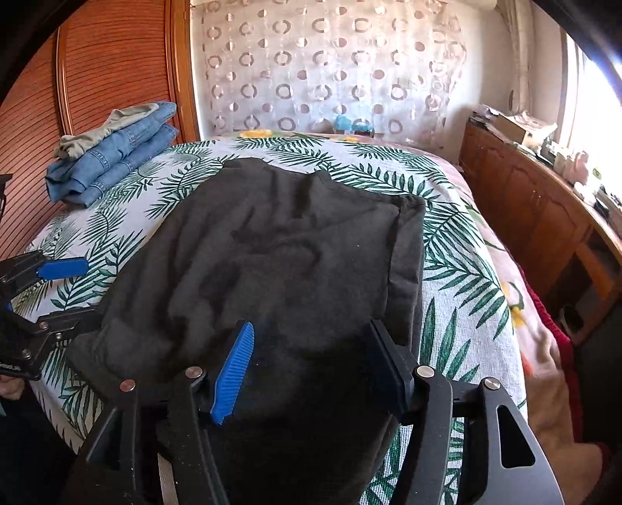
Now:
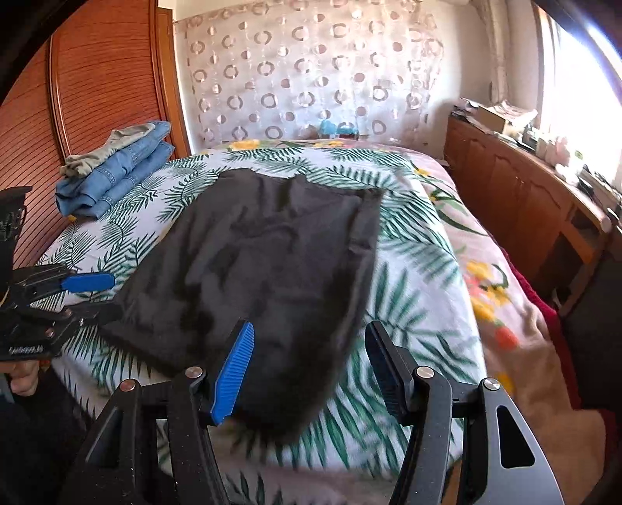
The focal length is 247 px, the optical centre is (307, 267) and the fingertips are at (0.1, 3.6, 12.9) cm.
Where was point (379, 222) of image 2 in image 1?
[422, 241]
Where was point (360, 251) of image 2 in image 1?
[402, 281]
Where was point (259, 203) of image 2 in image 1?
[271, 203]
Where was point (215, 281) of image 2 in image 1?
[208, 312]
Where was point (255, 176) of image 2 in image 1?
[267, 169]
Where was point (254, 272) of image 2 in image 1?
[259, 299]
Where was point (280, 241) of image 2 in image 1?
[296, 259]
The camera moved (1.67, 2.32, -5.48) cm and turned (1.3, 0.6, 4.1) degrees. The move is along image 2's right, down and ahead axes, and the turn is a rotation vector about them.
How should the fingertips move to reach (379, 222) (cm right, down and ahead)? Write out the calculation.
Match in image 1: (422, 241)
Lens distortion: too large to triangulate
Estimated depth ~ 24.5 cm
Right of the camera ~ 7.5 cm
Down from the camera ~ -4.7 cm
Offset = (right, down, depth) - fingertips = (7.5, -4.7, 24.5) - (0.1, 3.6, 12.9) = (7.4, -8.3, 11.6) cm
Would the fingertips close on that exact spot? no
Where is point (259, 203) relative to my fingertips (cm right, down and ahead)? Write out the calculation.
Match in image 1: (271, 203)
Lens distortion: small
Corrected for the turn = (271, 203) rotated by (-1.3, -0.6, -4.1) degrees = (264, 212)
Parallax in y = 212 - 203 = 9 px, too small to triangulate
Estimated depth ~ 26.7 cm
Right of the camera ~ -5.4 cm
Down from the camera ~ -7.2 cm
Offset = (right, down, depth) - fingertips = (-5.4, -7.2, 26.7) - (0.1, 3.6, 12.9) = (-5.5, -10.8, 13.8) cm
Would the fingertips close on that exact spot? no
